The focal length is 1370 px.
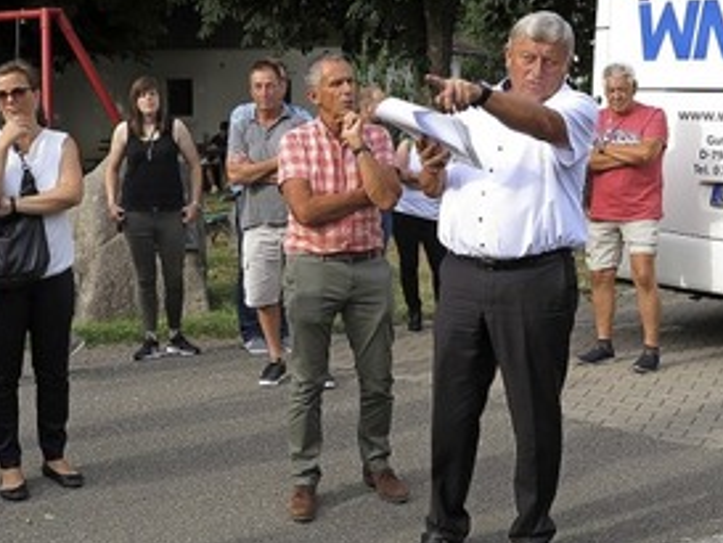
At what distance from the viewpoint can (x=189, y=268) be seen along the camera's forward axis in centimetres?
1016

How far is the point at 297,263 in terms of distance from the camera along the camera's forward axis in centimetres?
530

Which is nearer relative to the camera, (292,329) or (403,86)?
(292,329)

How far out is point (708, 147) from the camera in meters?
8.62

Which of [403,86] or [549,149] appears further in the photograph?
[403,86]

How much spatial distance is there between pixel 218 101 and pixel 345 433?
1146 inches

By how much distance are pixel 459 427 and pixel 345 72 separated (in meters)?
1.41

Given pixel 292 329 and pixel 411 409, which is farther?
pixel 411 409

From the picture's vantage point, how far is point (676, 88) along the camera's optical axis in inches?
345

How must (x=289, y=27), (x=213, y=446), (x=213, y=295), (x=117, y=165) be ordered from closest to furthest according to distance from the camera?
(x=213, y=446), (x=117, y=165), (x=213, y=295), (x=289, y=27)

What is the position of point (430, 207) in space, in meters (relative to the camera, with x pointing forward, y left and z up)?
(8.69, -0.43, 0.40)

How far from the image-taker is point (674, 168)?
28.8ft

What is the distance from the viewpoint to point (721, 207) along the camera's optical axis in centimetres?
857

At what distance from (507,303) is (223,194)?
16.9 meters

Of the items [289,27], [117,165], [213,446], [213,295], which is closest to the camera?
[213,446]

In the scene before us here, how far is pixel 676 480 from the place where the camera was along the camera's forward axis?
19.5 feet

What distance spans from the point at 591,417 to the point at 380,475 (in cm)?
192

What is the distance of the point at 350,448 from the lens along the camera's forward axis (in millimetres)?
6386

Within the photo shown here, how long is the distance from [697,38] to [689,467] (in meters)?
3.43

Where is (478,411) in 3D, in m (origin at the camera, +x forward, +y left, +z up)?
(4.71, -0.40, -0.48)

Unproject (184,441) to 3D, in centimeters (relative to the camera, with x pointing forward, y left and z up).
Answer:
(656, 85, -81)

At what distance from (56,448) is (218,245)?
8.33 metres

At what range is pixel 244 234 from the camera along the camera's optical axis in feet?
26.6
